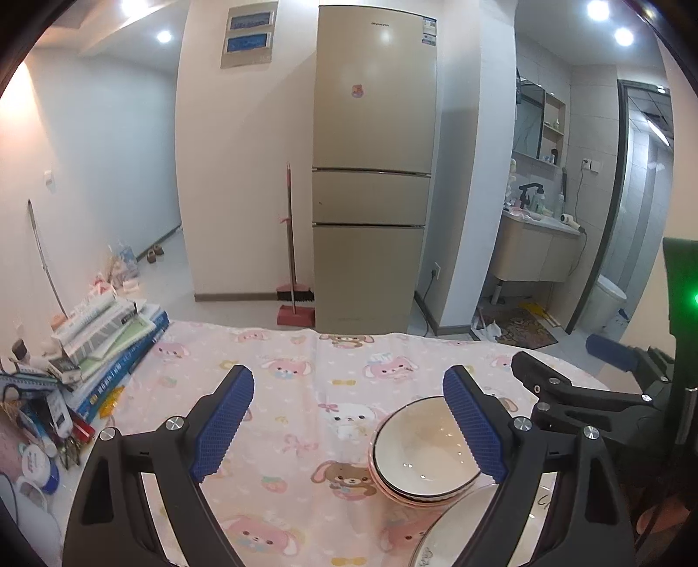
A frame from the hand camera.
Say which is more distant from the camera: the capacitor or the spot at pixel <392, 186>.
Not in frame.
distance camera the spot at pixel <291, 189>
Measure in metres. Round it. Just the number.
1.3
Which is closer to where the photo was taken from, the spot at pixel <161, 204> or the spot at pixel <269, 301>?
spot at pixel <269, 301>
